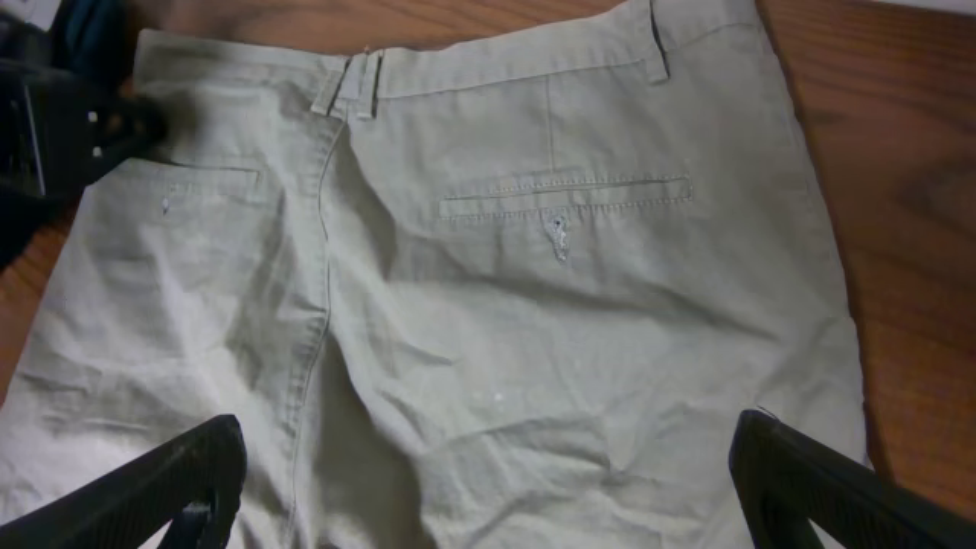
fingertips to the waistband at pixel (612, 38):
Right 72mm / up 76mm / forward 241mm
the shorts at pixel (462, 256) lateral offset from jaws:
Left 13mm
forward distance from the jaw tips along the gripper's pointing direction to the shorts at pixel (462, 256):
191mm
